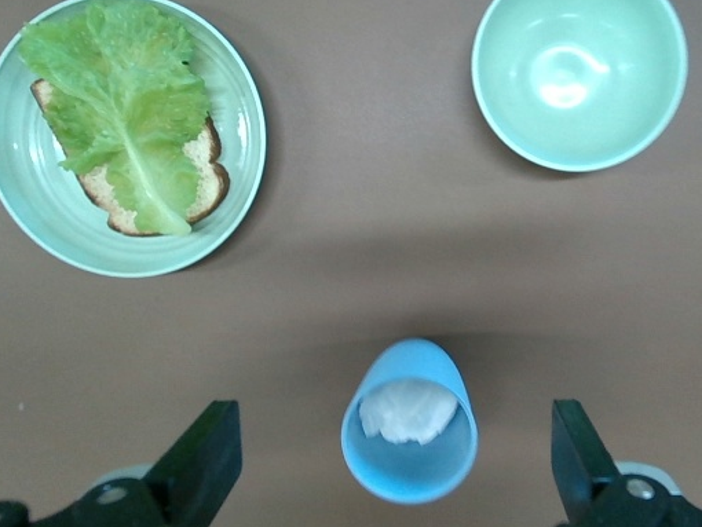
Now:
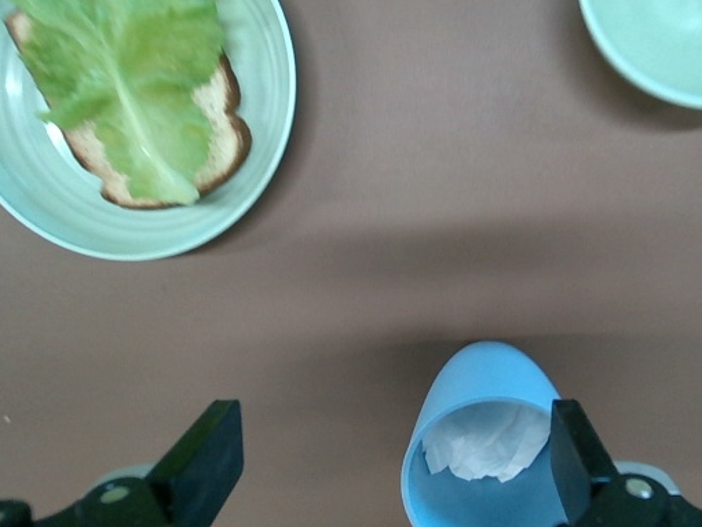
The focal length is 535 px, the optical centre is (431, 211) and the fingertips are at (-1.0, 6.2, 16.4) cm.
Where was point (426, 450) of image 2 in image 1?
[363, 420]
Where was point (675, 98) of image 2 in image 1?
[546, 163]
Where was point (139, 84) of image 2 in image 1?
[142, 141]
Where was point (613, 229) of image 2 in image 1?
[510, 252]
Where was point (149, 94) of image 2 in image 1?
[150, 148]
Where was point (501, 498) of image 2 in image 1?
[421, 456]
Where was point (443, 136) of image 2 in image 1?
[381, 181]
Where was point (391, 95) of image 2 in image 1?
[340, 148]
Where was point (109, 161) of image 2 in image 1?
[116, 199]
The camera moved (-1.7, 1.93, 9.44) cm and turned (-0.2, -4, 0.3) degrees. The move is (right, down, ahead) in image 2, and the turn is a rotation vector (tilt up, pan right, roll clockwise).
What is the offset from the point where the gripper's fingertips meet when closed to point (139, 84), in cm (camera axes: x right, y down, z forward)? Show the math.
Same point in image 1: (142, 141)
Lens distortion: small
Corrected for the turn = (142, 141) rotated by (0.2, 4, -0.3) degrees = (188, 143)
Parallax in y = 143 − 84 = 59 px
Pixels from centre = 143 − 211 = -68 px
Depth = (focal length × move down − pixels from centre × move ahead) ÷ parallax = (535 × 1.93 − (-68) × 9.44) ÷ 59 = (1032.55 − (-641.92)) ÷ 59 = 1674.47 ÷ 59 = 28.4 cm
Right of the camera ≈ -15.7 cm
Down from the camera ≈ -6.8 cm
From the fingertips = (right, down, depth) − fingertips = (-15.7, -6.8, 28.4) − (-1.0, 6.2, 16.4) = (-14.7, -13.0, 12.0) cm
Is that point where the fingertips would close? no
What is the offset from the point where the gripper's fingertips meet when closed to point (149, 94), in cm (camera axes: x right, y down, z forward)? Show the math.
Same point in image 1: (150, 148)
Lens distortion: small
Corrected for the turn = (150, 148) rotated by (0.2, 4, -0.3) degrees = (196, 150)
Parallax in y = 150 − 94 = 56 px
Pixels from centre = 150 − 211 = -61 px
Depth = (focal length × move down − pixels from centre × move ahead) ÷ parallax = (535 × 1.93 − (-61) × 9.44) ÷ 56 = (1032.55 − (-575.84)) ÷ 56 = 1608.39 ÷ 56 = 28.7 cm
Right of the camera = (x − centre x) × depth ÷ focal length = (149 − 431) × 28.7 ÷ 535 = -15.1 cm
Down from the camera = (y − centre y) × depth ÷ focal length = (94 − 211) × 28.7 ÷ 535 = -6.3 cm
From the fingertips = (right, down, depth) − fingertips = (-15.1, -6.3, 28.7) − (-1.0, 6.2, 16.4) = (-14.1, -12.5, 12.3) cm
Is that point where the fingertips would close? no
